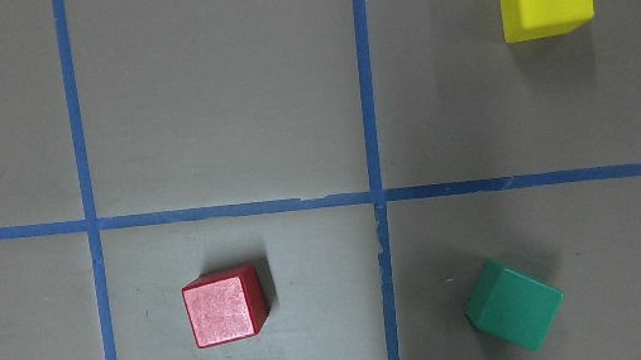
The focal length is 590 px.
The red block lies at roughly 44cm from the camera.
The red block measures 6cm across.
